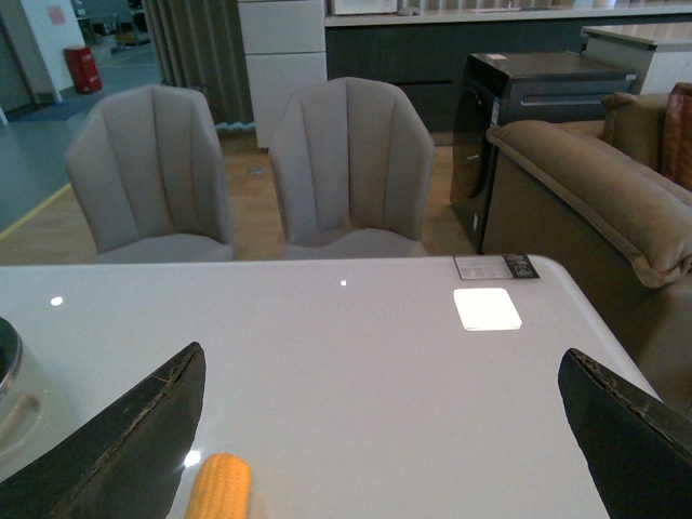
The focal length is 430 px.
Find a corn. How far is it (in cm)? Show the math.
Pixel: (221, 483)
Endpoints: (193, 486), (251, 486)
Size in the image = 251 - 193 = 58 px
Physical size ≈ 5.2 cm
Depth = focal length · physical size / size in the image = 430 · 5.2 / 58 = 38.6 cm
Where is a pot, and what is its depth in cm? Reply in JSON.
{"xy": [14, 390], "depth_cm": 37.8}
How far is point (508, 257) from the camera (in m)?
0.800
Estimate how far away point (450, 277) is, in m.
0.753
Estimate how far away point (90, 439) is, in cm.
6.9
